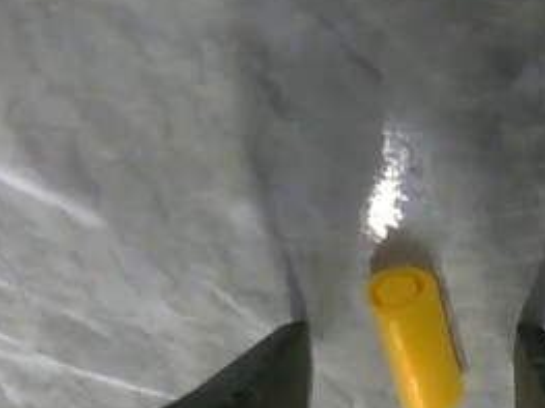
The range from the camera to pixel 305,193 is 5.2 inches.
Looking at pixel 214,179 and pixel 413,81, the one further back is pixel 214,179.
The Euclidean distance from pixel 498,23 to pixel 270,210 measures 1.9 inches.
The camera is separated from pixel 340,56 by 4.6 inches.
From the viewpoint of this photo, pixel 270,210 is 5.4 inches away.
The camera is separated from pixel 307,162 by 5.1 inches.
